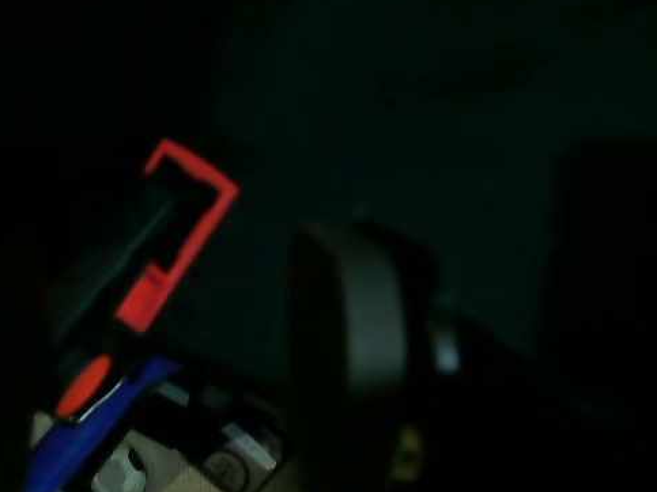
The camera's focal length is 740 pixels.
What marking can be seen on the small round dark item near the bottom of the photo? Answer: It has a lighter ring-shaped outline on it.
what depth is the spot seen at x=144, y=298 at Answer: 215 mm
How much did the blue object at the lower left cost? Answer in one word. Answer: Unknown
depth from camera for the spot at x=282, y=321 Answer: 216 mm
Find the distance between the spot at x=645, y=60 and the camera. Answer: 206 mm
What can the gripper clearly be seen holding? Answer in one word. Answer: Nothing
